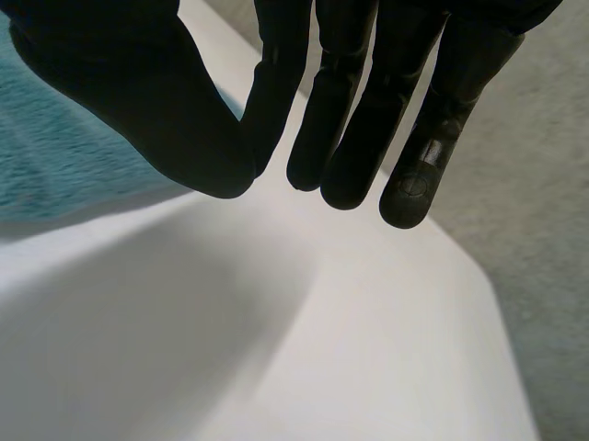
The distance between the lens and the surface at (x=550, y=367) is 67 cm.
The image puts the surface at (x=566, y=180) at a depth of 57 cm.
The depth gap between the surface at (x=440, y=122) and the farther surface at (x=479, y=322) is 35 cm.
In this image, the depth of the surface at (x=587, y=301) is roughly 61 cm.
